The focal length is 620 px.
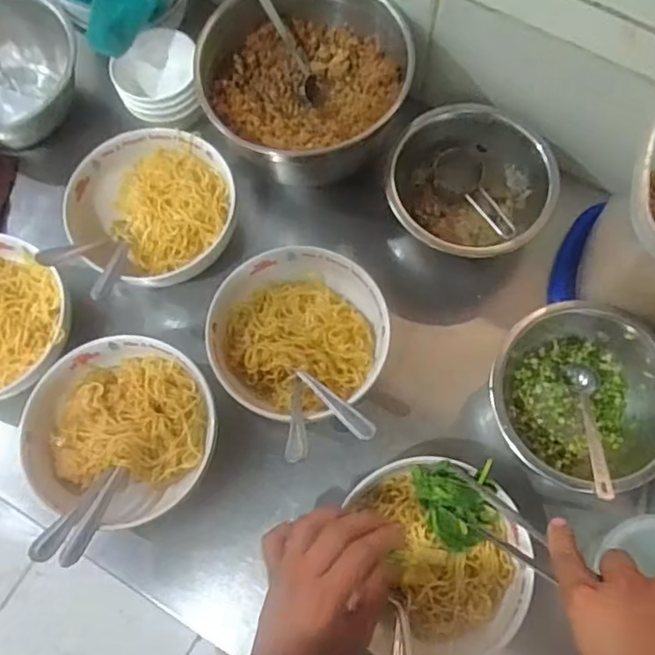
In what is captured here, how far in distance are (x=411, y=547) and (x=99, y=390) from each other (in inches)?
12.48

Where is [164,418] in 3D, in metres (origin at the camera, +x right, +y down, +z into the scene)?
(-0.150, 0.084, 0.575)

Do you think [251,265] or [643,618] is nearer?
[643,618]

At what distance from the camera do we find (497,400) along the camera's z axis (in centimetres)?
54.6

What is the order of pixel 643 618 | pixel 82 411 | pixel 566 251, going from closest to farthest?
1. pixel 643 618
2. pixel 82 411
3. pixel 566 251

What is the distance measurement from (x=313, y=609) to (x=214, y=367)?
23.2 centimetres

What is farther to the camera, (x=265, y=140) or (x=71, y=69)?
(x=71, y=69)

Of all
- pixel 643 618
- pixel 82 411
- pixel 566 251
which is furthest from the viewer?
pixel 566 251

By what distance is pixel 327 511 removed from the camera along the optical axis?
1.574 ft

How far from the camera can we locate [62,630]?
140.1cm

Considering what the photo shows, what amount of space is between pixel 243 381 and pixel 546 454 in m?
0.30

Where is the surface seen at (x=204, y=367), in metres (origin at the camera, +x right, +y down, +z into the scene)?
(-0.114, 0.038, 0.578)

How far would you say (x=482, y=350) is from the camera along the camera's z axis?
617 mm

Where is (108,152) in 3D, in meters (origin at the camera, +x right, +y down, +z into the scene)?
(-0.230, -0.184, 0.661)

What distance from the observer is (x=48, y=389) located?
1.873 ft

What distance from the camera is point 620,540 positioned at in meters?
0.49

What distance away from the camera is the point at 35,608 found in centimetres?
140.8

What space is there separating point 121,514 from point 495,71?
0.56 meters

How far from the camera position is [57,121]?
0.71 metres

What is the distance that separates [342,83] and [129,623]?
49.86 inches

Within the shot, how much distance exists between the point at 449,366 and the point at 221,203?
0.29 m

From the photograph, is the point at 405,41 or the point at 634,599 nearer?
the point at 634,599

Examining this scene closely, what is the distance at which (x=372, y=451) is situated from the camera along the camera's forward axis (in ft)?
1.98
